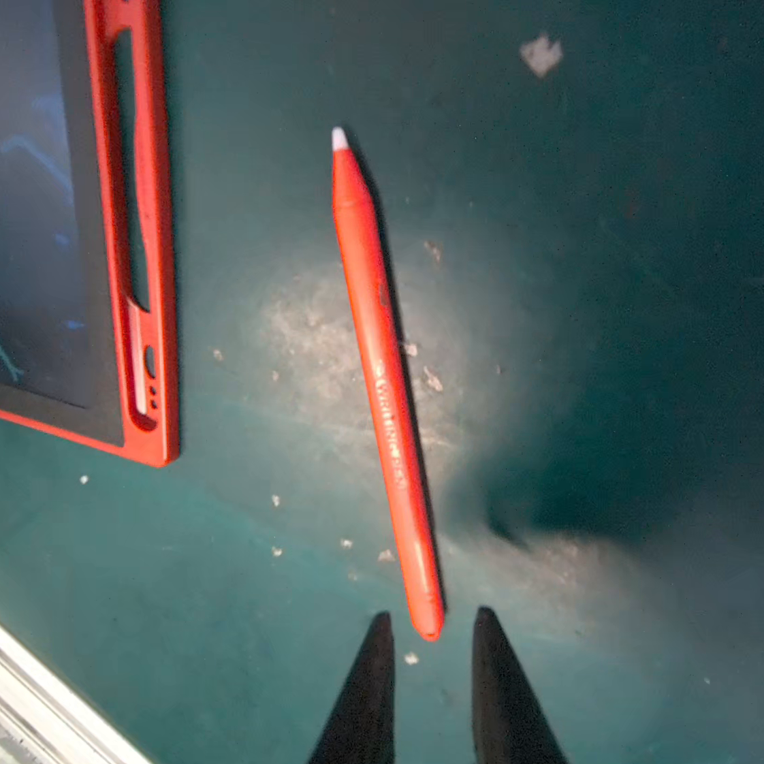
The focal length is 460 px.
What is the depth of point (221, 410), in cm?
12.4
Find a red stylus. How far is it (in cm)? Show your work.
Location: (352, 202)
Edges: (338, 128), (434, 639)
Span in the image = sqrt((434 - 338)^2 + (639 - 128)^2) = 520 px
Physical span: about 11.6 cm
Distance from the camera = focal length * physical span / span in the image = 460 * 11.6 / 520 = 10.3 cm
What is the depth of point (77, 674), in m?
0.181
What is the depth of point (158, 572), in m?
0.150
